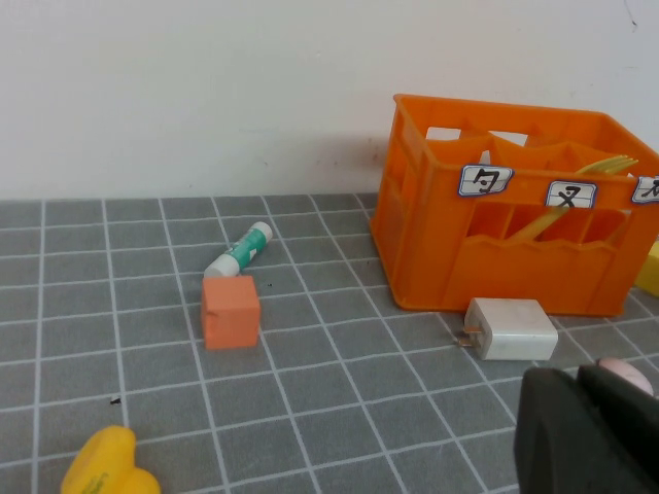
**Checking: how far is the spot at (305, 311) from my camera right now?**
Roughly 0.497 m from the viewpoint.

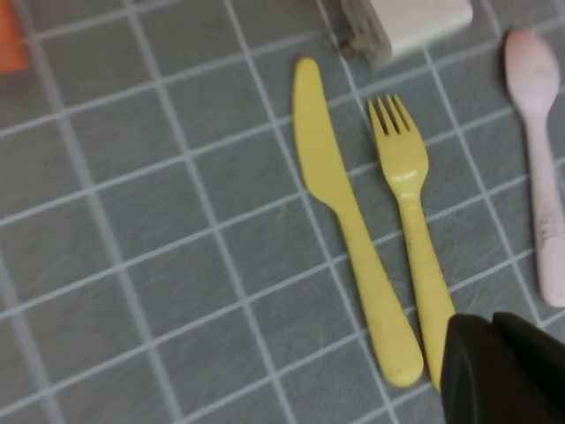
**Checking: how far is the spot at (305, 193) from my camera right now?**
Roughly 0.284 m from the viewpoint.

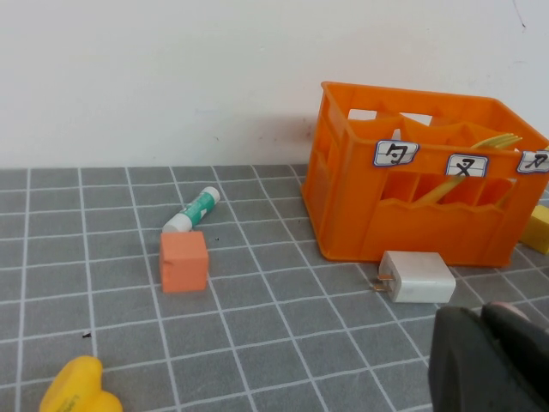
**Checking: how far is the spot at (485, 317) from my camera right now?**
Roughly 0.103 m from the viewpoint.

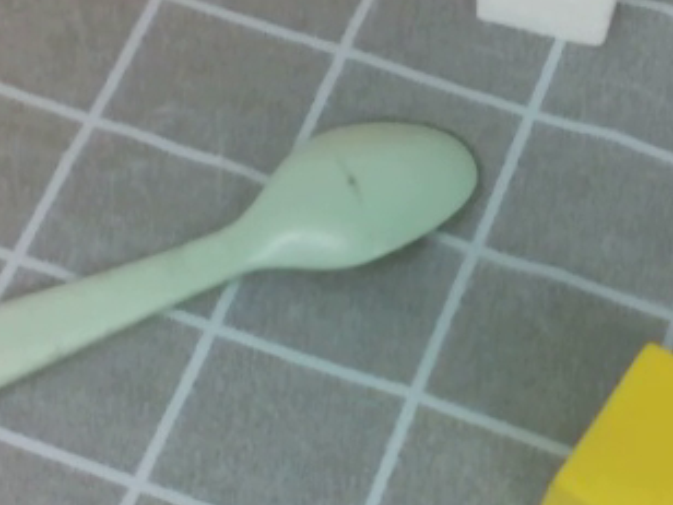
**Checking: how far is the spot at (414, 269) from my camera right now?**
Roughly 0.303 m from the viewpoint.

